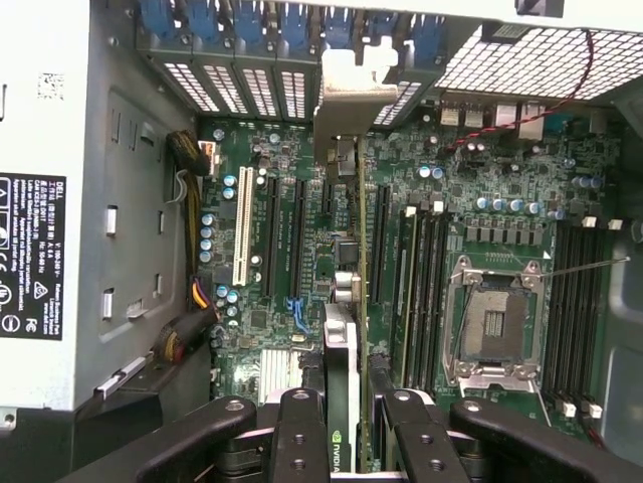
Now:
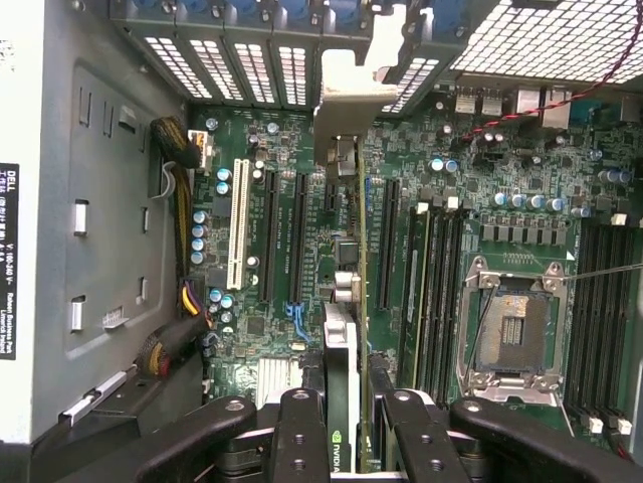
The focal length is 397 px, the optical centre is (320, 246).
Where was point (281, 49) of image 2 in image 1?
[283, 73]
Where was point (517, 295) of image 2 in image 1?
[498, 291]
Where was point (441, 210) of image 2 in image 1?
[428, 213]
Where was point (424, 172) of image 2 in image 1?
[413, 178]
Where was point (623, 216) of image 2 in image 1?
[593, 219]
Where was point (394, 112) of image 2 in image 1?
[385, 124]
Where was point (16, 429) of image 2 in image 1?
[62, 398]
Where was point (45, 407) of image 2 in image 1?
[84, 381]
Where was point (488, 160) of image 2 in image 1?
[471, 168]
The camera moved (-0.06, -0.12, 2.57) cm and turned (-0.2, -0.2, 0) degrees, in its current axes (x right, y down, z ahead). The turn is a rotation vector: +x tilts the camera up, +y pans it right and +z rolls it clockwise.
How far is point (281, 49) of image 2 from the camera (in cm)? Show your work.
In image 1: (283, 73)
Lens distortion: small
Corrected for the turn = (283, 73) rotated by (0.2, 0.2, 0) degrees = (284, 71)
Parallax in y = 71 - 49 = 22 px
Pixels from centre = 71 - 246 = -175 px
Depth = (focal length × move down - pixels from centre × move ahead) / parallax = (397 × (-0.12) - (-175) × 2.57) / 22 = (-47.64 - (-449.75)) / 22 = 402.11 / 22 = 18.3 cm
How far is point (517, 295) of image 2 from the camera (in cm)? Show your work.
In image 1: (498, 291)
Lens distortion: small
Corrected for the turn = (498, 291) rotated by (0.2, 0.2, 0) degrees = (500, 290)
Parallax in x = 500 - 517 = -17 px
Pixels from centre = 500 - 320 = 180 px
Depth = (focal length × move right - pixels from centre × move ahead) / parallax = (397 × (-0.06) - 180 × 2.57) / (-17) = (-23.82 - 462.6) / (-17) = -486.42 / (-17) = 28.6 cm
